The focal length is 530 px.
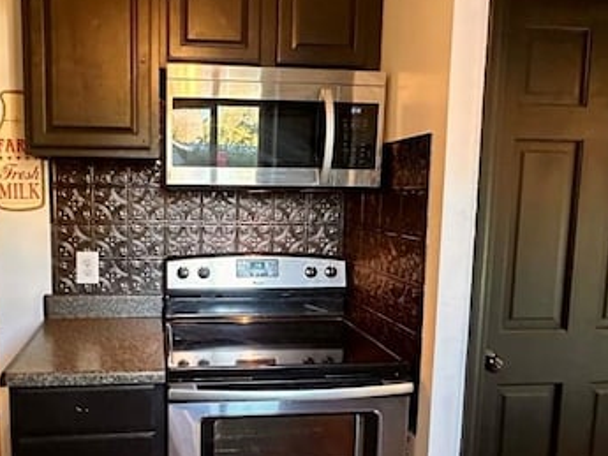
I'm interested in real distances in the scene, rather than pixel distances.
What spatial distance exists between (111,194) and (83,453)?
3.43 feet

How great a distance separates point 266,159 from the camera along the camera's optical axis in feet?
6.23

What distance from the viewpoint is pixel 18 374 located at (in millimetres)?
1412

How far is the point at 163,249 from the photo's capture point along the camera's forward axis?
2.18 metres

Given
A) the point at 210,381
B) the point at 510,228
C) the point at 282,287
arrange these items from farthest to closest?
the point at 282,287 → the point at 510,228 → the point at 210,381

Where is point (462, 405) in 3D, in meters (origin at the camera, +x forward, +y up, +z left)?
(1.73, -0.55, -0.47)

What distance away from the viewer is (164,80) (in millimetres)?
1804

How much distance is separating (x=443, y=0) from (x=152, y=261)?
1410mm

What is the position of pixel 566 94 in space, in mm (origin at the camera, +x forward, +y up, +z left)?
(1892, 423, -807)

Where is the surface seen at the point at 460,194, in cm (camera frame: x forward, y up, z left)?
(167, 9, -44)

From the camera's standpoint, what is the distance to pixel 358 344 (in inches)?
77.4

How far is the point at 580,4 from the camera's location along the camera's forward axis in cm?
189

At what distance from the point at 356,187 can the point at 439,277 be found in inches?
18.3

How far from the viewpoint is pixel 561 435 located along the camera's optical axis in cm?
196

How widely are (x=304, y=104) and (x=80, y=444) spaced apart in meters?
1.35

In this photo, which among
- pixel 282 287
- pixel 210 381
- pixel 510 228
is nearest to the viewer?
pixel 210 381

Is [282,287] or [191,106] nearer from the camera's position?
[191,106]

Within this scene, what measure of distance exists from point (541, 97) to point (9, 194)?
1.97 meters

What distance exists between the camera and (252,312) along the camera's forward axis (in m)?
2.23

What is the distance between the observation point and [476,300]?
1.71 m

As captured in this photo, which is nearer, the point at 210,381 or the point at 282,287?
the point at 210,381

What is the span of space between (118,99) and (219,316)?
965mm

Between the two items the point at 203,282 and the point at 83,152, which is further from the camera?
the point at 203,282
